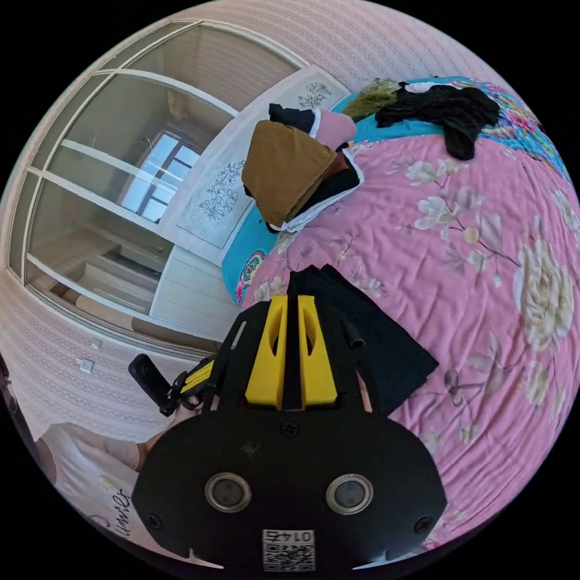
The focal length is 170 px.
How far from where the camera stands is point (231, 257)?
2.842 feet

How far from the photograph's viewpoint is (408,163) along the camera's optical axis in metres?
0.27

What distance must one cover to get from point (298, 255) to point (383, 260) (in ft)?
0.77

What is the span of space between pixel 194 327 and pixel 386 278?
4.457 ft

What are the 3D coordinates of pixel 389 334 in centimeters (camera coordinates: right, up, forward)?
(14.2, -5.5, 21.9)

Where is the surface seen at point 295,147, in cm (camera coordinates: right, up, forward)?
(0.8, 31.1, 27.3)

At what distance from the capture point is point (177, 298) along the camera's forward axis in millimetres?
1041

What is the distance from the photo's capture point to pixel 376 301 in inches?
10.34

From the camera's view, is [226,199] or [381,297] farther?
[226,199]

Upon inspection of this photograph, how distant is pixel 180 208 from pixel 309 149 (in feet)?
2.63

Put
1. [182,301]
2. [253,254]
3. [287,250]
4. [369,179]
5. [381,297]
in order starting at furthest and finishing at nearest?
1. [182,301]
2. [253,254]
3. [287,250]
4. [369,179]
5. [381,297]

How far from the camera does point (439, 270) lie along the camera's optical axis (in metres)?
0.20

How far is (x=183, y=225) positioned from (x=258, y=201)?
0.67 meters

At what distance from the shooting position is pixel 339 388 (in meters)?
0.06

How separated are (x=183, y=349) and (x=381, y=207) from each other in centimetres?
169.7

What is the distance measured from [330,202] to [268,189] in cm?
17.8

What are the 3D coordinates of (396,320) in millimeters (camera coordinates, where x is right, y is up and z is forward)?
(162, -37, 231)

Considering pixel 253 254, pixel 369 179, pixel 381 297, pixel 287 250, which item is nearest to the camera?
pixel 381 297

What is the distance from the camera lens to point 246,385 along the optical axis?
0.06 m

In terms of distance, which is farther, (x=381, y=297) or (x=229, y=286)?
(x=229, y=286)

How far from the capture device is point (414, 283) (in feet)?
0.74

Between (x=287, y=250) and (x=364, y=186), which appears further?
(x=287, y=250)

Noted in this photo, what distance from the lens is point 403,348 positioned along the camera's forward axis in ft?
0.66
